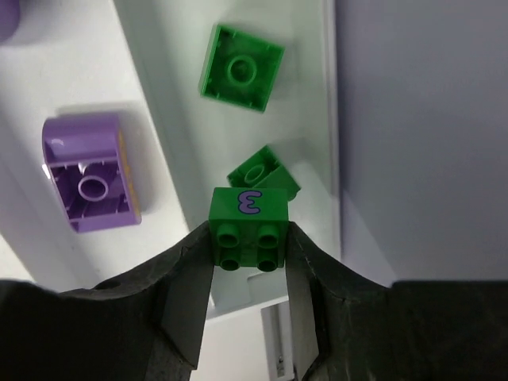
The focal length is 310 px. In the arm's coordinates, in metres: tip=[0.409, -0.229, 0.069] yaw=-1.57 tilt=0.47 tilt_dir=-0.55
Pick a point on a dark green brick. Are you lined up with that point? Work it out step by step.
Dark green brick: pixel (262, 171)
Spot straight below the gripper: (249, 227)
Gap right in the picture ≈ 0.013 m
Gap up in the picture ≈ 0.016 m
Picture right, in the arm's axes = (cos(yaw), sin(yaw)) = (cos(-1.57), sin(-1.57)) = (0.001, -1.000)
Picture up, in the arm's axes = (-sin(yaw), cos(yaw)) = (1.000, 0.001)
Move = gap right · picture right + gap up · picture up = 0.013 · (0.001, -1.000) + 0.016 · (1.000, 0.001) = (0.016, -0.013) m
Goal = tip + move = (0.409, -0.229) + (0.016, -0.013) = (0.425, -0.242) m
Length of the move = √(0.016² + (-0.013)²) = 0.021 m
Lined up (within 0.02 m)? 0.021 ≥ 0.02, so no
